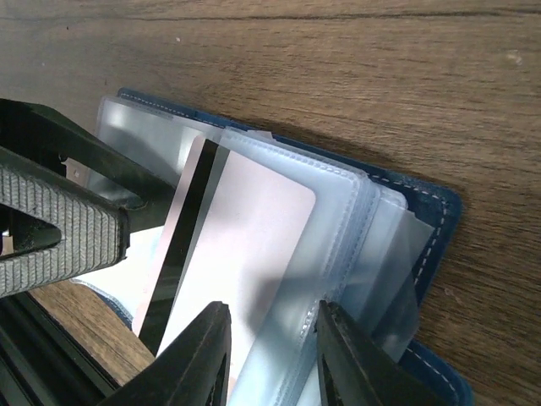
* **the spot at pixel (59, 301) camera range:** 20 centimetres
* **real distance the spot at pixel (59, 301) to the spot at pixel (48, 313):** 3 centimetres
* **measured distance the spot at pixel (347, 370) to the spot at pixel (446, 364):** 3 centimetres
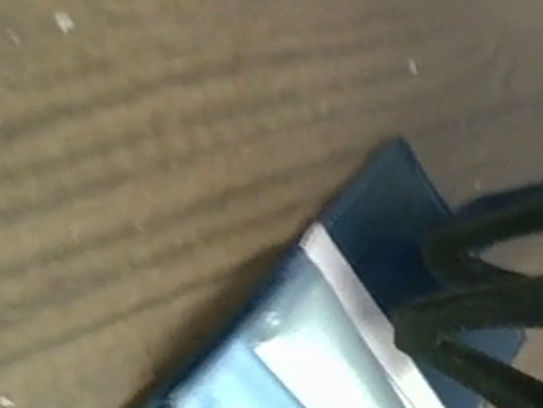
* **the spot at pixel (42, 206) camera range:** 21 centimetres
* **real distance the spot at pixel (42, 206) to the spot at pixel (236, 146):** 7 centimetres
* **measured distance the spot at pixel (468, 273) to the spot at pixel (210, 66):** 12 centimetres
